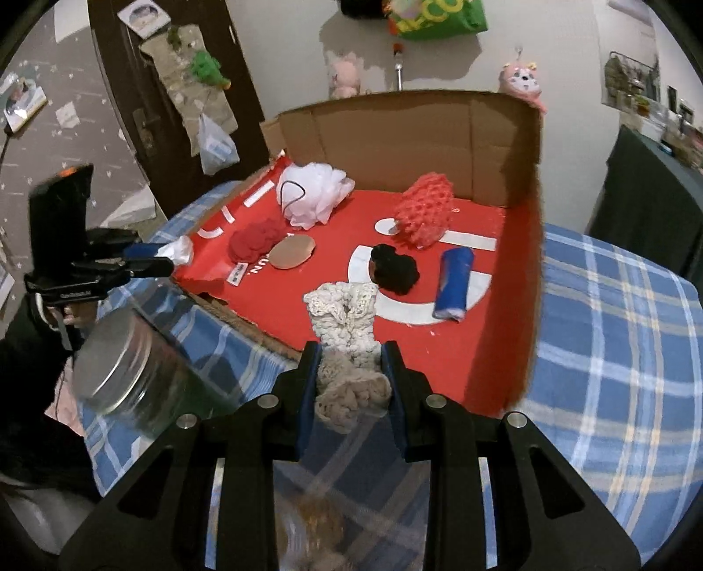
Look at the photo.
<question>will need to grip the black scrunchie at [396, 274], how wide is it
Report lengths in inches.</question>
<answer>1.7</answer>
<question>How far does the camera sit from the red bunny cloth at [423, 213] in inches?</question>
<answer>9.6</answer>
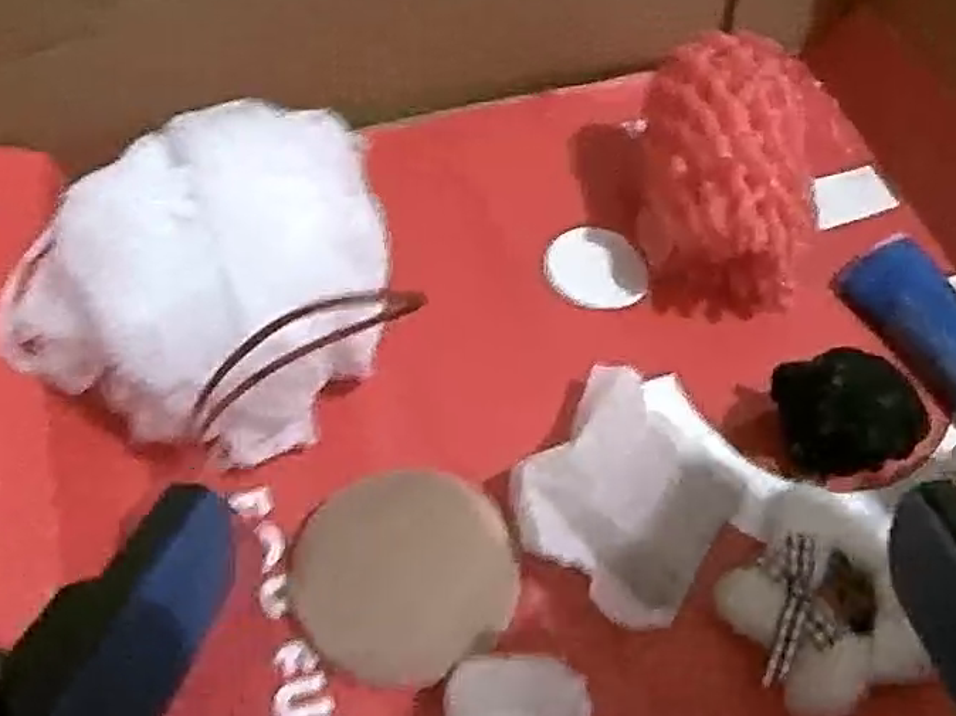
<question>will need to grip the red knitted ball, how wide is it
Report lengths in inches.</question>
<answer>1.9</answer>
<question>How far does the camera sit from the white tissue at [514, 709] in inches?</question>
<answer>6.5</answer>
